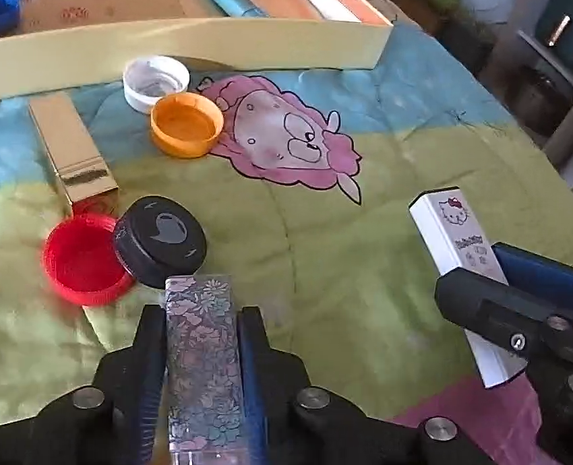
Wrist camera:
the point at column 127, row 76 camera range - 0.172 m
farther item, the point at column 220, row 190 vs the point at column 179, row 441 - The point at column 220, row 190
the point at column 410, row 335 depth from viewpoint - 0.150 m
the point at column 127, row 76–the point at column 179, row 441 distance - 0.155 m
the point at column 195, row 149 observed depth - 0.163 m
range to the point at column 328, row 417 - 0.077 m
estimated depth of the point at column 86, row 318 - 0.119 m
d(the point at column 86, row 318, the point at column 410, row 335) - 0.114 m
